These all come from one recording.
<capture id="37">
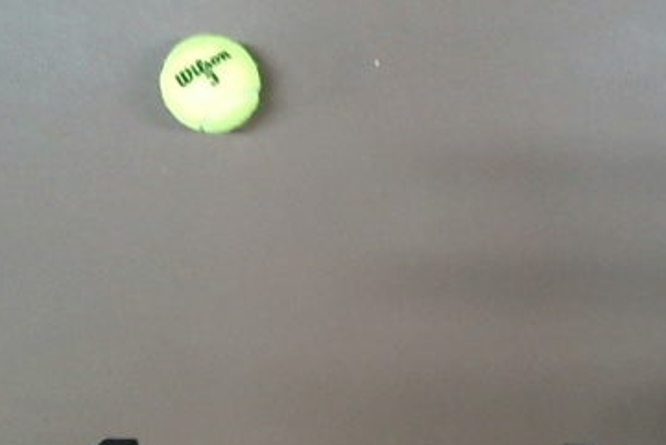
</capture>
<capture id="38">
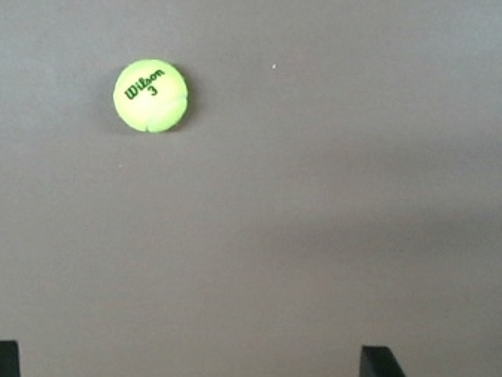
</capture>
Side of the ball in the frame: left.
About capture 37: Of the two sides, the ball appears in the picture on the left.
